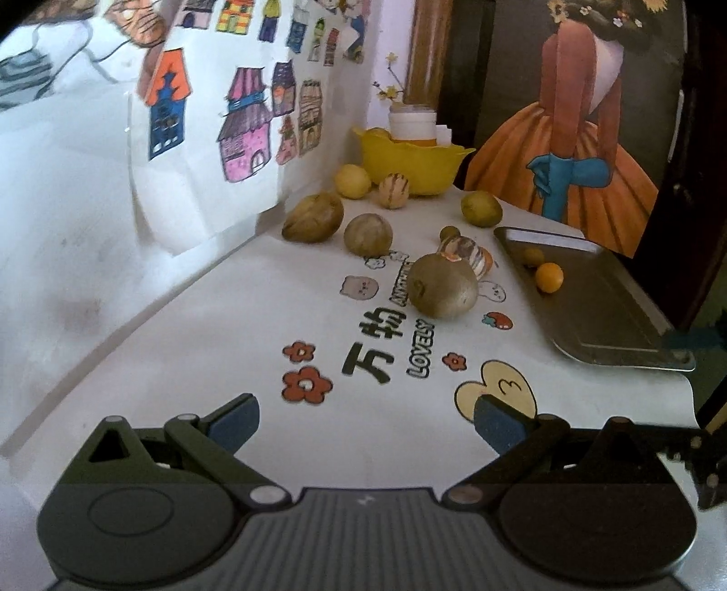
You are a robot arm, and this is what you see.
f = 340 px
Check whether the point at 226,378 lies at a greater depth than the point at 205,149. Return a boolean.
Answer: False
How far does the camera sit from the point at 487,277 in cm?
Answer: 35.3
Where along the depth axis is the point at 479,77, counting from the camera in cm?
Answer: 68.3
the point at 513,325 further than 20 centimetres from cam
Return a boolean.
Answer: True
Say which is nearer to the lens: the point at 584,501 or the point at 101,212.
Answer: point at 584,501
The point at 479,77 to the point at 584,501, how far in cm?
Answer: 95.2
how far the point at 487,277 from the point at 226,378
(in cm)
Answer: 28.3
